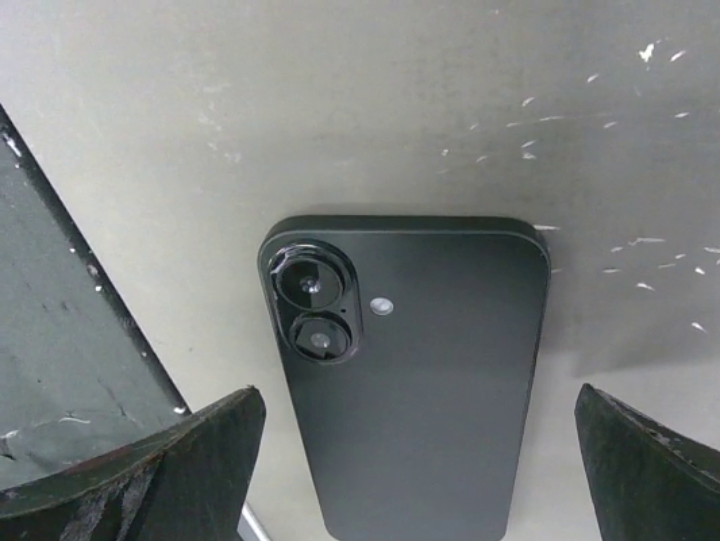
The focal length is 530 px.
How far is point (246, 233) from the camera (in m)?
0.130
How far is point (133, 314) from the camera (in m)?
0.149
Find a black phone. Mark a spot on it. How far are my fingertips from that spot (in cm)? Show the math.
Where the fingertips would meet: at (418, 401), depth ≈ 14.9 cm
Black phone: at (405, 406), depth ≈ 16.4 cm
Ahead = object depth - fingertip depth = 16.4 - 14.9 = 1.5 cm
Right of the fingertips ≈ -0.4 cm
Down from the fingertips ≈ 0.4 cm
Total distance = √(ahead² + right² + down²) = √(1.5² + (-0.4)² + 0.4²) = 1.6 cm
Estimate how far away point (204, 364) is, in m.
0.161
